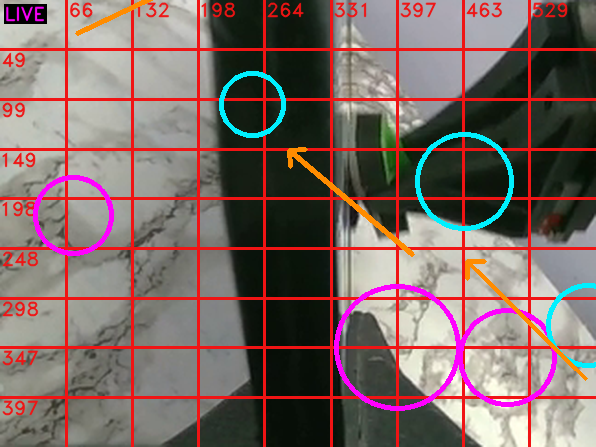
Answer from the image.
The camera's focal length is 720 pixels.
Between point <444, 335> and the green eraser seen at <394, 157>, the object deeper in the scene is point <444, 335>.
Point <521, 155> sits 28.9 centimeters from the camera.
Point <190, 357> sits 31.3 centimeters from the camera.
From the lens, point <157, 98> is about 40.7 centimeters away.
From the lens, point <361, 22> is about 70.4 centimeters away.
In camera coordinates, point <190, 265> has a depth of 34.6 centimeters.
